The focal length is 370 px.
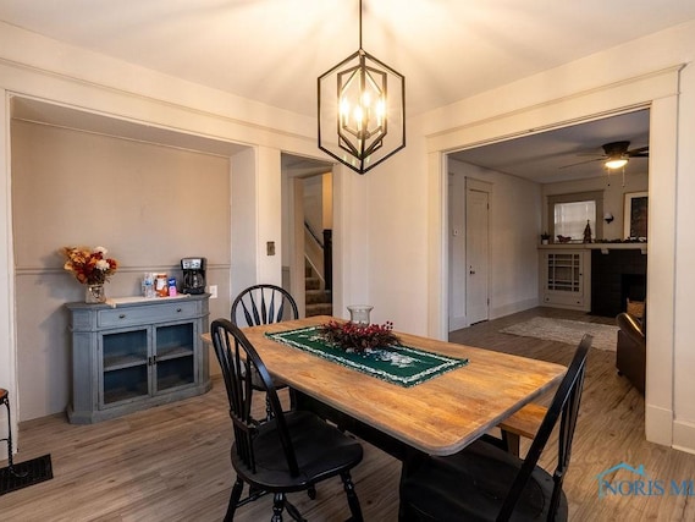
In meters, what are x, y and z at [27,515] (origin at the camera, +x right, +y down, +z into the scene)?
(-1.52, 1.20, 1.71)

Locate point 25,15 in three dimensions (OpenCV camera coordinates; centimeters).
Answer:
(-184, -140, 206)

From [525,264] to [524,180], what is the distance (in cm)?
161

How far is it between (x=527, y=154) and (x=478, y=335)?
2.60 metres

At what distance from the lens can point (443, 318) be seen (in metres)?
3.61

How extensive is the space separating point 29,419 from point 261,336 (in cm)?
204

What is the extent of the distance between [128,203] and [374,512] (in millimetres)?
2876

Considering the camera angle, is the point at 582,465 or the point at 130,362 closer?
the point at 582,465

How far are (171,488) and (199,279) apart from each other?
1.71 m

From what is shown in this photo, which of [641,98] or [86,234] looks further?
[86,234]

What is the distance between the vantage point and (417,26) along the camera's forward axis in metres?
2.23

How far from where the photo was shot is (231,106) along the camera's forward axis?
10.4ft

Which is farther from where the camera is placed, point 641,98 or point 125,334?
point 125,334

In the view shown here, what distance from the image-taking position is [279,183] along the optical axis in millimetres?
3533

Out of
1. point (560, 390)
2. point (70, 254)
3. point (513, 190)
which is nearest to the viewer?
point (560, 390)

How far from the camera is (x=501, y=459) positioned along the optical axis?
4.60 ft

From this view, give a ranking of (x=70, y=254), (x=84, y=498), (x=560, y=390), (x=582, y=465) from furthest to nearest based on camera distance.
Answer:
(x=70, y=254) > (x=582, y=465) > (x=84, y=498) > (x=560, y=390)

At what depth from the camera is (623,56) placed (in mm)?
2479

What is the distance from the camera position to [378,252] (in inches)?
161

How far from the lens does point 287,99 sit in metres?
3.29

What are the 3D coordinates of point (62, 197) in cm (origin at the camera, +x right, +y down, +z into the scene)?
(-214, -48, 273)

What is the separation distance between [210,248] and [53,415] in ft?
5.76

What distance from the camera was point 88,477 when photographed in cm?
201
